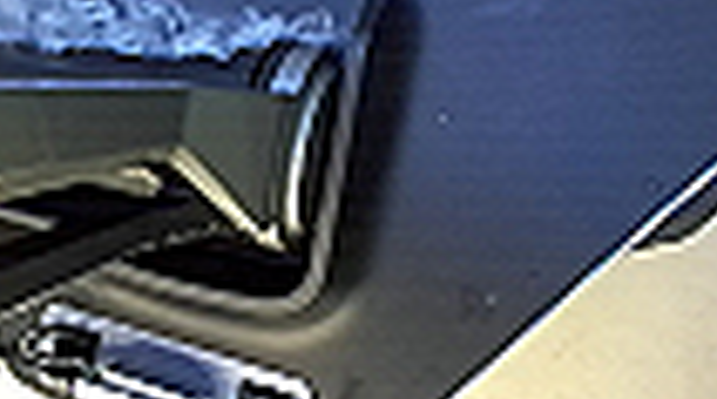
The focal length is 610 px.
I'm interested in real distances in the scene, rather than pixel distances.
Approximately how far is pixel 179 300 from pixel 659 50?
13.79 inches

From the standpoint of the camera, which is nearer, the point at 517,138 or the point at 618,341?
the point at 517,138

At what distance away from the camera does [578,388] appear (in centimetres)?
69.2

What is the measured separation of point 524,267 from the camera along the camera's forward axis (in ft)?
1.252

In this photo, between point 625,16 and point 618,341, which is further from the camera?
point 618,341

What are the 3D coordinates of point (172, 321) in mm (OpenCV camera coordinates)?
(-139, 91, 448)

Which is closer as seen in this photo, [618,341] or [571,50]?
[571,50]

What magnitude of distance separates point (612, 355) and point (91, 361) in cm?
51.9

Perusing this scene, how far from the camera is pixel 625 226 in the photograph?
1.222ft

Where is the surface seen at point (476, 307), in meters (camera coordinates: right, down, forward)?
(0.071, 0.066, 0.388)

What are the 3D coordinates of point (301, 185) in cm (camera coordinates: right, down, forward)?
(-3.5, -0.8, 36.2)

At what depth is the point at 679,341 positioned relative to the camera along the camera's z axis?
25.91 inches

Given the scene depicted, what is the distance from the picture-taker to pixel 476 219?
0.385m

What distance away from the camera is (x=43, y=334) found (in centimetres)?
46.8

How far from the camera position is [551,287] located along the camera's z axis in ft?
1.246

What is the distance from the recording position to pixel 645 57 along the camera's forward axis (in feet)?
1.212

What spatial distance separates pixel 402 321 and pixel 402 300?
13 mm

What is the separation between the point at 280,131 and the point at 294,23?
91 millimetres

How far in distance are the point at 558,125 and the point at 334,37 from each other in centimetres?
14.6

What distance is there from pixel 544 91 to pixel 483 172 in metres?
0.059

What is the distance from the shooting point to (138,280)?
43.5 centimetres
